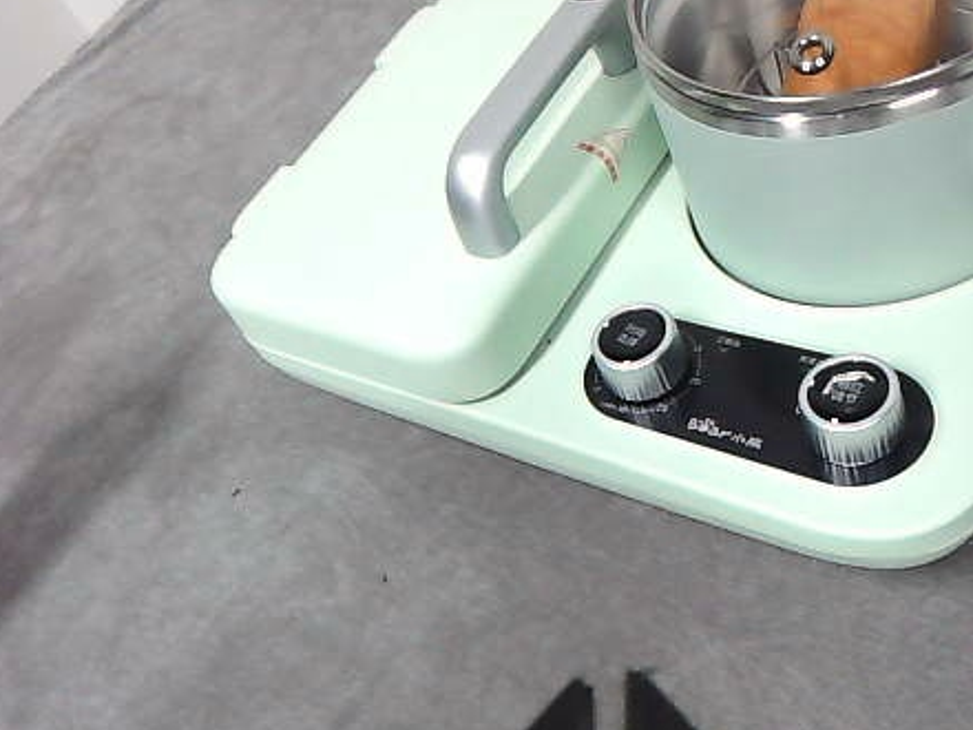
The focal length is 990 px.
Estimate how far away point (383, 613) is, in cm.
43.0
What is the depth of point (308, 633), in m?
0.436
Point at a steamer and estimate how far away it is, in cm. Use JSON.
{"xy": [876, 186], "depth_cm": 32.0}
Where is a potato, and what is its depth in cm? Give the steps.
Position in the image: (876, 14)
Edge pixels: (799, 19), (947, 19)
Apparent size = 947 - 799 = 148 px
Real size ≈ 4.9 cm
Depth = focal length * real size / apparent size = 990 * 4.9 / 148 = 32.8 cm
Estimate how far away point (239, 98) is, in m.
0.711
